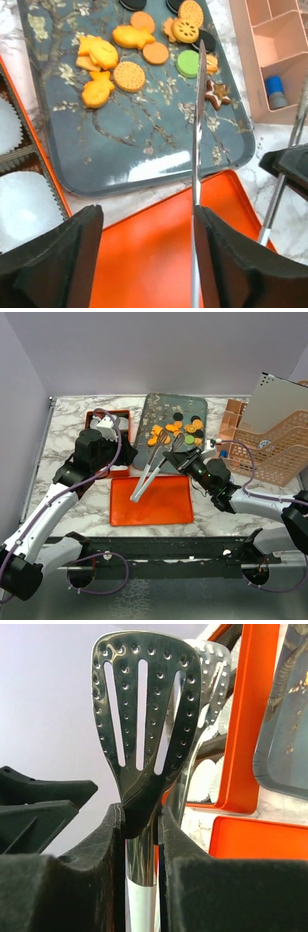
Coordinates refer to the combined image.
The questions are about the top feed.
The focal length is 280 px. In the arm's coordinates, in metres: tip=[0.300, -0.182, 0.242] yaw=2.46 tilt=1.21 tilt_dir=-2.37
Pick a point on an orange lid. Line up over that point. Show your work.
Orange lid: at (143, 275)
Going straight down, the gripper lands at: (98, 245)
Offset right in the image ≈ 0.060 m
Offset up in the image ≈ -0.035 m
Image right, in the arm's axes = (cos(yaw), sin(yaw)) = (cos(2.46), sin(2.46)) = (-0.777, 0.630)
Image up, in the arm's axes = (-sin(yaw), cos(yaw)) = (-0.630, -0.777)
Move = offset right × image right + offset up × image up = 0.060 × (-0.777, 0.630) + (-0.035) × (-0.630, -0.777) = (-0.025, 0.065) m
Target = tip + move = (0.300, -0.182) + (-0.025, 0.065) = (0.275, -0.117) m
Distance to move = √((-0.025)² + 0.065²) = 0.070 m
Already lined up (within 0.02 m)? 0.070 ≥ 0.02, so no
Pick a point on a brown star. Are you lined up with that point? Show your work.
Brown star: at (218, 93)
Going straight down, the gripper lands at: (98, 245)
Offset right in the image ≈ 0.168 m
Offset up in the image ≈ 0.238 m
Image right, in the arm's axes = (cos(yaw), sin(yaw)) = (cos(2.46), sin(2.46)) = (-0.777, 0.630)
Image up, in the arm's axes = (-sin(yaw), cos(yaw)) = (-0.630, -0.777)
Move = offset right × image right + offset up × image up = 0.168 × (-0.777, 0.630) + 0.238 × (-0.630, -0.777) = (-0.280, -0.079) m
Target = tip + move = (0.300, -0.182) + (-0.280, -0.079) = (0.020, -0.261) m
Distance to move = √((-0.280)² + (-0.079)²) = 0.291 m
Lined up (within 0.02 m)? 0.291 ≥ 0.02, so no
